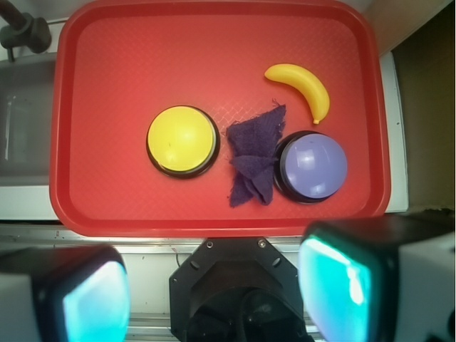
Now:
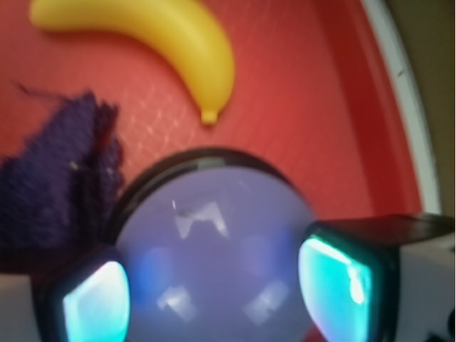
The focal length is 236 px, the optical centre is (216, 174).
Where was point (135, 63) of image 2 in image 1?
[294, 98]
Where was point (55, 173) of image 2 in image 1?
[272, 125]
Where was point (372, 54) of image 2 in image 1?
[380, 112]
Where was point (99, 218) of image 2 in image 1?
[276, 143]
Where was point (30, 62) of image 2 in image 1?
[259, 88]
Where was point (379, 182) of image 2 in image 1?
[374, 162]
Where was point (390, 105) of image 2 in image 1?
[383, 132]
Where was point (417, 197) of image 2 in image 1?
[388, 169]
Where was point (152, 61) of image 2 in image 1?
[300, 98]
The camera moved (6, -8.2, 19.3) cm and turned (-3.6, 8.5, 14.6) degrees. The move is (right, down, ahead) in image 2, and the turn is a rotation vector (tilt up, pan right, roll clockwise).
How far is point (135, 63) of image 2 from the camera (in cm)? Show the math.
Same point in image 1: (294, 98)
Lens distortion: small
Corrected for the turn = (294, 98) rotated by (3.6, -8.5, -14.6) degrees = (235, 71)
Disparity in x = 235 - 135 = 100 px
Pixels from centre = 235 - 216 = 19 px
Depth = (focal length * move right - pixels from centre * move ahead) / disparity = (236 * 6 - 19 * 19.3) / 100 = (1416 - 366.7) / 100 = 1049.3 / 100 = 10.5 cm
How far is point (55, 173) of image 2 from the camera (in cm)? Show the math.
Same point in image 1: (272, 125)
Lens distortion: too large to triangulate
Estimated depth ≈ 7.6 cm
